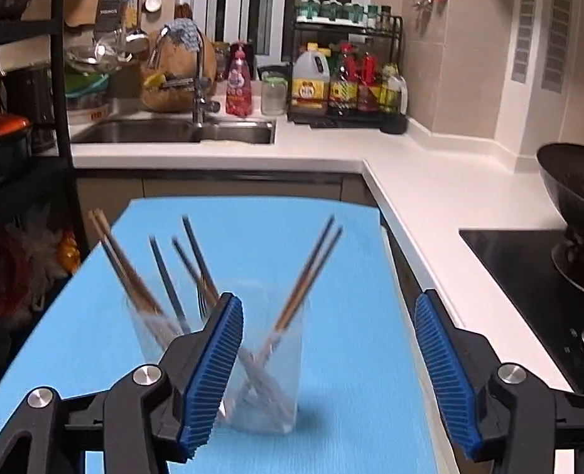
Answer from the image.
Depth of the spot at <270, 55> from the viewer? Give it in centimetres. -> 144.7 centimetres
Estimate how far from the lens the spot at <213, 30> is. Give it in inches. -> 55.4 inches
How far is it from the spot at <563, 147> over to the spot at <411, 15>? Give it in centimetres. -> 85.3 centimetres
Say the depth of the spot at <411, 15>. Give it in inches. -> 44.9 inches
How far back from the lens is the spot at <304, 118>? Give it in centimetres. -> 129.6 centimetres
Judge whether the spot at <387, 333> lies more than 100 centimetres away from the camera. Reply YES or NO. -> NO
